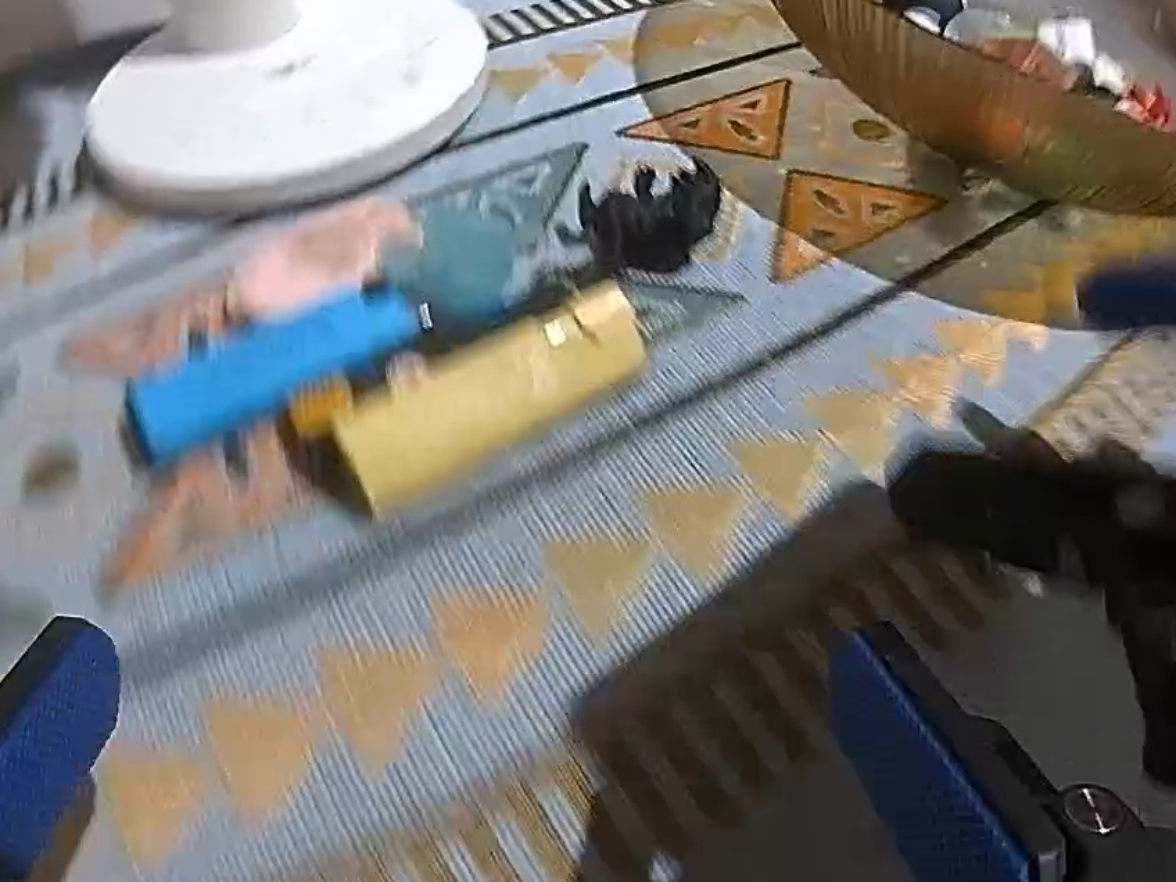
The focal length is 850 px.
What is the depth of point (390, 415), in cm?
18.9
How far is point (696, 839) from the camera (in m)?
0.141
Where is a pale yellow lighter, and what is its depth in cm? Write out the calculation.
Location: (477, 401)
Endpoints: (345, 472), (635, 318)
Size in pixels = sqrt((635 - 345)^2 + (472 - 318)^2) = 328 px
Physical size ≈ 8.0 cm
Depth = focal length * physical size / size in pixels = 850 * 8.0 / 328 = 20.7 cm
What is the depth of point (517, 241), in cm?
25.4
